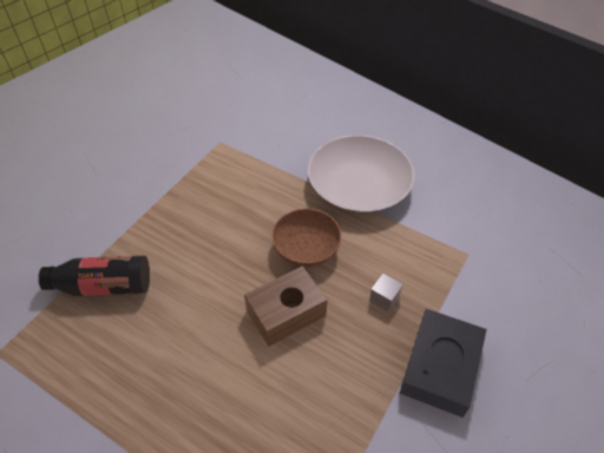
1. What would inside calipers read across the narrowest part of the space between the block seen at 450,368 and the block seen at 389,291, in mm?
Roughly 39 mm.
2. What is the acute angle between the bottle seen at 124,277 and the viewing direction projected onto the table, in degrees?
Roughly 87°.
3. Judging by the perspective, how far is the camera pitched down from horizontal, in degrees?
Roughly 51°.
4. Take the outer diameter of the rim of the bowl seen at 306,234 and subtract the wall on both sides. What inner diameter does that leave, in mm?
Roughly 89 mm.
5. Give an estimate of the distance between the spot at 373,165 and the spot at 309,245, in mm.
Roughly 185 mm.
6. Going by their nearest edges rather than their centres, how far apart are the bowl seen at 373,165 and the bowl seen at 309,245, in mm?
Roughly 19 mm.
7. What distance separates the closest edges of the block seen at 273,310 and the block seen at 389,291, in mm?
Roughly 60 mm.
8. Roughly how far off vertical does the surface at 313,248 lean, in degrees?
Roughly 90°.
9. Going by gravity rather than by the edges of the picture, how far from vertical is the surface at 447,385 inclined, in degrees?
Roughly 90°.
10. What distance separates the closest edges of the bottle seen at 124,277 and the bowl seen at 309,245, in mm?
Roughly 164 mm.
